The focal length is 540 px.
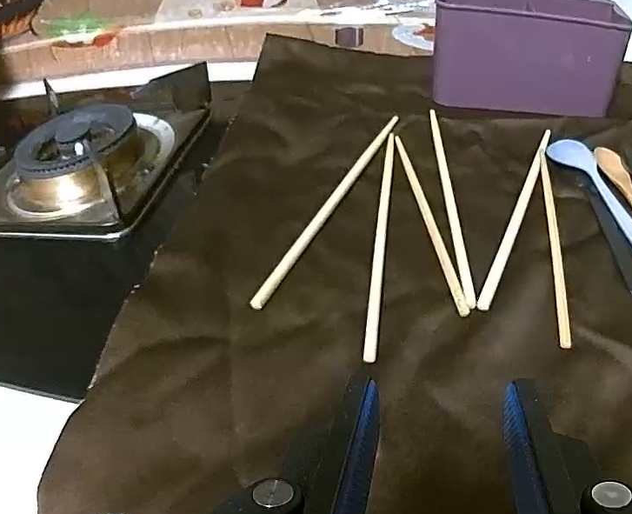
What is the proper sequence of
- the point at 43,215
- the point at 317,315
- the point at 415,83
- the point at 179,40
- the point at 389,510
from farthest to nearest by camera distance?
the point at 179,40 > the point at 415,83 > the point at 43,215 > the point at 317,315 > the point at 389,510

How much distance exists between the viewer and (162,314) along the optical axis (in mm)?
284

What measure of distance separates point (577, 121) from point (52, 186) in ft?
1.538

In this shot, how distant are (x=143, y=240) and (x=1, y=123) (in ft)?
1.292

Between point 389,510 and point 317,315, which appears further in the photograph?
point 317,315

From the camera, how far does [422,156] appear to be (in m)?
0.413

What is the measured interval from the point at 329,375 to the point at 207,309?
8.0 cm

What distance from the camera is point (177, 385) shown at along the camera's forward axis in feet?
0.837

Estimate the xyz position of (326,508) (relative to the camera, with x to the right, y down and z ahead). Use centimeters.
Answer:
(0.0, 3.9, 7.8)

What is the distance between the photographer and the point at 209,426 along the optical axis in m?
0.240

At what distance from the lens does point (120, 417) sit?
0.236m

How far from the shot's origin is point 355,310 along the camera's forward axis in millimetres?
292

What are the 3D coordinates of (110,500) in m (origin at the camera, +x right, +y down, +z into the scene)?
(-0.094, 0.103, 0.205)

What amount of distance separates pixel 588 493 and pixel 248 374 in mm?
209

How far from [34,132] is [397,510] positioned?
0.444 meters

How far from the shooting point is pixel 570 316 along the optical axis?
27.1cm

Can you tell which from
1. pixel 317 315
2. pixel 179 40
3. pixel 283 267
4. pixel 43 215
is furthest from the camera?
pixel 179 40

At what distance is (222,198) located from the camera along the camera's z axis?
0.374 m

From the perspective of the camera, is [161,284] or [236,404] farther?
[161,284]

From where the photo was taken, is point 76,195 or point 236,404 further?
point 76,195

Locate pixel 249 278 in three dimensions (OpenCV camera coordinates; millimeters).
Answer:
(-39, 13, 314)

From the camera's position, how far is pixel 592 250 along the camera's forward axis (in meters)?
0.315

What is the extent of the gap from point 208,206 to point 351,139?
0.456ft
